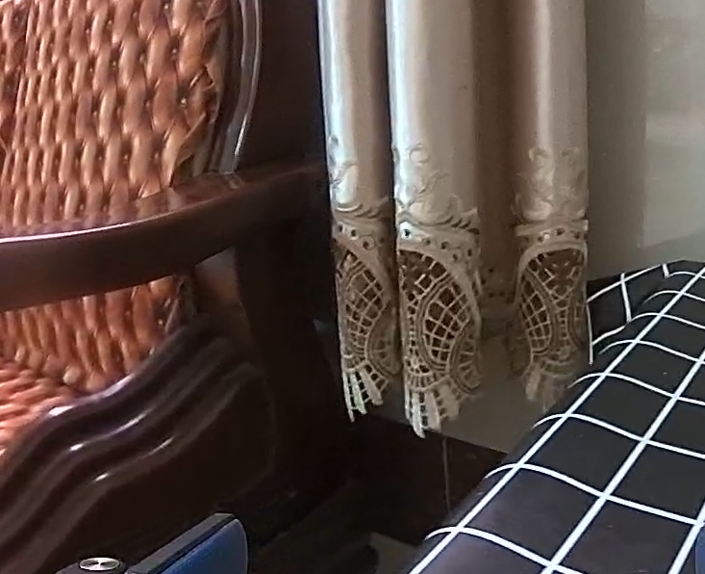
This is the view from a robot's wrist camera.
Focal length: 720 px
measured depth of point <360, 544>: 29.0 inches
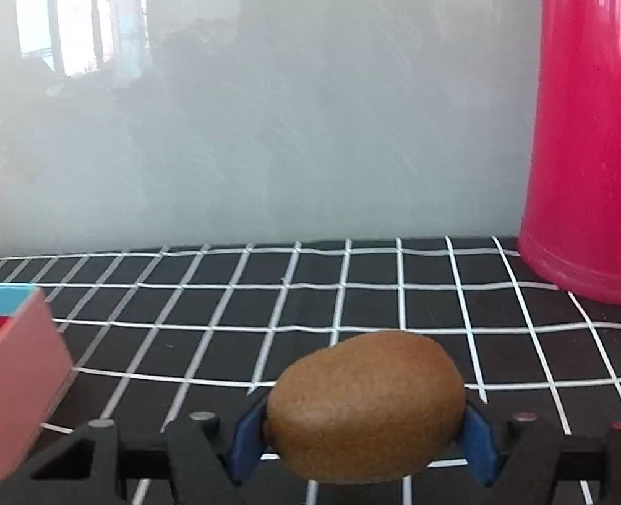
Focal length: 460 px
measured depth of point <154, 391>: 9.2 inches
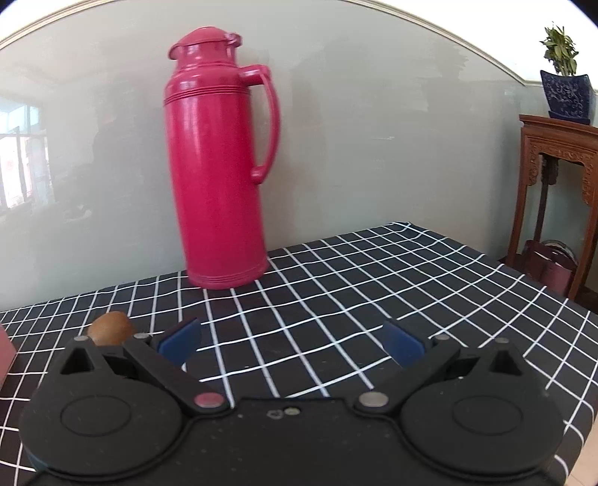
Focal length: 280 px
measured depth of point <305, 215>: 21.5 inches
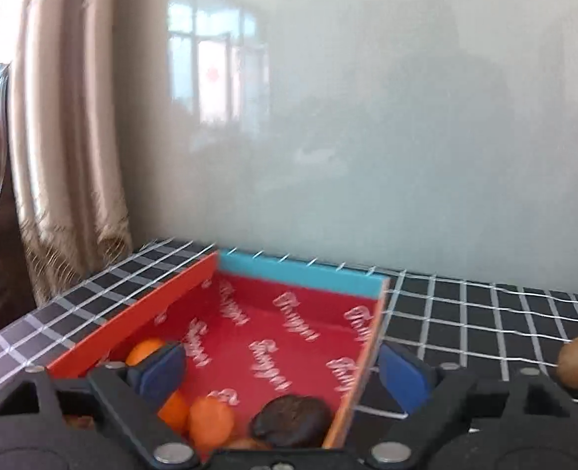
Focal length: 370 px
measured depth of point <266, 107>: 20.0 inches
